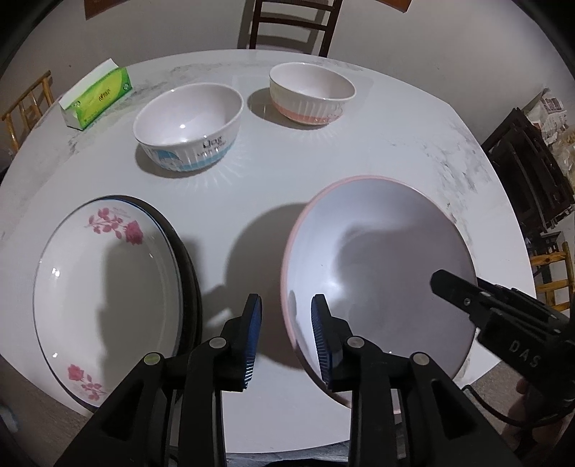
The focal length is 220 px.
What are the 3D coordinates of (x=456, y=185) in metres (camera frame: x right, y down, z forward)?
(0.295, -0.102, 0.289)

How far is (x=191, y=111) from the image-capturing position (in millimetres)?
212

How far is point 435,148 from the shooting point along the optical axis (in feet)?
1.04

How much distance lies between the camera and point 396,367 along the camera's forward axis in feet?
0.21

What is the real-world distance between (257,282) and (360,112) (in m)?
0.32

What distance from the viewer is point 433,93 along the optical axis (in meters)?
0.95

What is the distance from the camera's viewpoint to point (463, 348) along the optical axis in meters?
0.10

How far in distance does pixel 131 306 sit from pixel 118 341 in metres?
0.04

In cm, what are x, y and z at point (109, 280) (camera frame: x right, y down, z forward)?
(-16.1, 3.2, 15.3)

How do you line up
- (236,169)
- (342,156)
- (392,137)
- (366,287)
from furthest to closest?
(392,137) → (342,156) → (236,169) → (366,287)

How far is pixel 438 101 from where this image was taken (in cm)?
45.6

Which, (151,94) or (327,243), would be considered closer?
(327,243)

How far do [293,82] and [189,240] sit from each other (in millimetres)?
264

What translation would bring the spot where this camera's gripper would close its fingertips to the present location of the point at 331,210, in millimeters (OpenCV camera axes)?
(31, -58, 16)

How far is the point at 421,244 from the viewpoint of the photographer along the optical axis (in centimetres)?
15.8

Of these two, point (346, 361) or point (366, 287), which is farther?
point (366, 287)

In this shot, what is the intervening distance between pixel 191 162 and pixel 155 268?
0.327ft

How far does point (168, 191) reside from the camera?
0.20 m

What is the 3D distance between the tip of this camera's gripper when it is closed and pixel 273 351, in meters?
0.06

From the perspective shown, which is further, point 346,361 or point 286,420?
point 286,420

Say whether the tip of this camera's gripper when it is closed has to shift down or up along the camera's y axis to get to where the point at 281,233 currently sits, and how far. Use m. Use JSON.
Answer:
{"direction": "up", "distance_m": 0.045}

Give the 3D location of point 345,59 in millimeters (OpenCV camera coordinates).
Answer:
(308, -957, 815)

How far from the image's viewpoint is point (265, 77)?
318mm

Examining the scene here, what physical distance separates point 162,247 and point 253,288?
0.262 ft

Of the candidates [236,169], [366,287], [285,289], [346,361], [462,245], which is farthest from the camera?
[236,169]

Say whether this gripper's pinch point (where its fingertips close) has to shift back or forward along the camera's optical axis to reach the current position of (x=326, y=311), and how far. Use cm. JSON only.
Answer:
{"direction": "back", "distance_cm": 3.1}

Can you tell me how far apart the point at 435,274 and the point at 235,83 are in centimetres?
39.2
